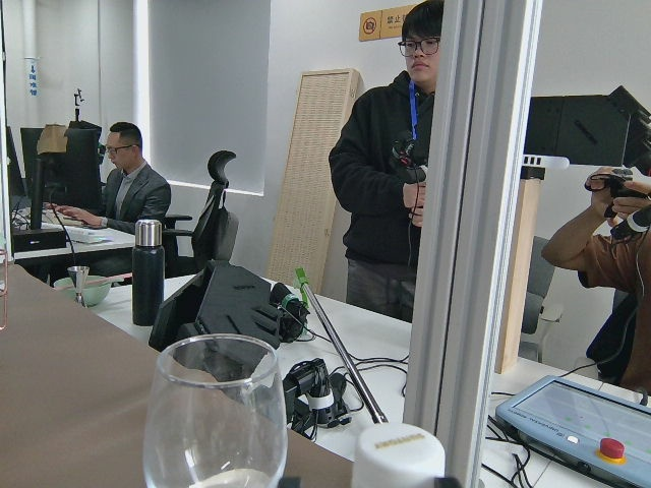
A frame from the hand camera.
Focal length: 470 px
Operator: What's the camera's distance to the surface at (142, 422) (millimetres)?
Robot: 530 mm
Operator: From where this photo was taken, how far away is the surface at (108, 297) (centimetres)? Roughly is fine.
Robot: 129 cm
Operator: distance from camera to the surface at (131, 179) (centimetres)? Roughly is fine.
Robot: 277 cm
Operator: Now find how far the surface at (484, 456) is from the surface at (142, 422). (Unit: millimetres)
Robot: 479 mm
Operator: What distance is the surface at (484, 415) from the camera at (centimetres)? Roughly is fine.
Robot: 37 cm
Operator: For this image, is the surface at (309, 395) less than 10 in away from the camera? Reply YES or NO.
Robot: NO
